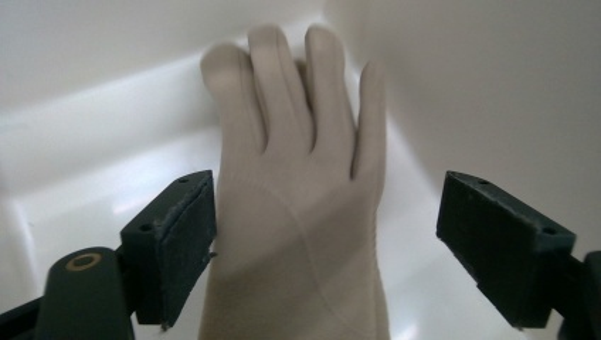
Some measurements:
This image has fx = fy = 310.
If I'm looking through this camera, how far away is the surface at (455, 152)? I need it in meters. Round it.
0.19 meters

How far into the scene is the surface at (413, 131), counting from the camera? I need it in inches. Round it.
8 inches

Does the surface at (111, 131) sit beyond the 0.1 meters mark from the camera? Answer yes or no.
yes

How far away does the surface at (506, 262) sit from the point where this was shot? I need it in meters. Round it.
0.07 meters

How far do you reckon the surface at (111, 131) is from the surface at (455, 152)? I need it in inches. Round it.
8 inches

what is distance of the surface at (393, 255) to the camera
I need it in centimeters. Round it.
18 centimeters

